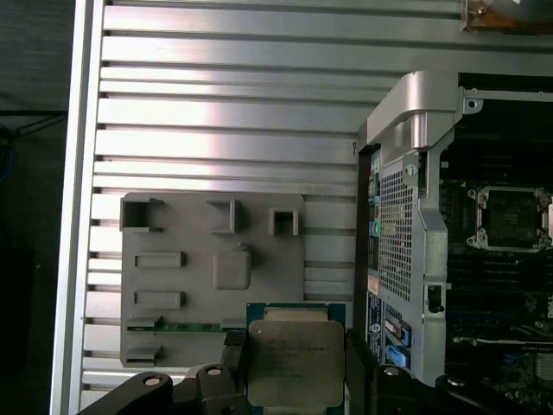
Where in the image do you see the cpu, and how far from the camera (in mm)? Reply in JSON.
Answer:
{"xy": [294, 364], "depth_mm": 150}

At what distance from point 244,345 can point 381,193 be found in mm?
260

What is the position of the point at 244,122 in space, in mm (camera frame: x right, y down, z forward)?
(-38, -110, 424)

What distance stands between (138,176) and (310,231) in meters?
0.22

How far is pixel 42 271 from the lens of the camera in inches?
49.17

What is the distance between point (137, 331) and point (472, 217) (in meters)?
0.41

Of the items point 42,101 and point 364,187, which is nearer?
point 364,187

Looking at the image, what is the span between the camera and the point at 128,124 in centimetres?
42.6

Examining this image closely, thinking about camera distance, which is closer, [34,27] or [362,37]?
[362,37]

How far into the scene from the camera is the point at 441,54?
0.43 m

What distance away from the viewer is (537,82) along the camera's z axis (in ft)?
0.83

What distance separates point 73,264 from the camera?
1.379 feet

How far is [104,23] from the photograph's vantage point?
431 millimetres

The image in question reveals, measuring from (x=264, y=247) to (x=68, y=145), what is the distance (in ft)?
0.90

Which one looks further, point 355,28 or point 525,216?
point 355,28

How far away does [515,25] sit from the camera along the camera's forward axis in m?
0.42

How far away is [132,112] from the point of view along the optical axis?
425 millimetres

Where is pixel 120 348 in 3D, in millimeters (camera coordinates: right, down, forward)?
(-183, 164, 404)
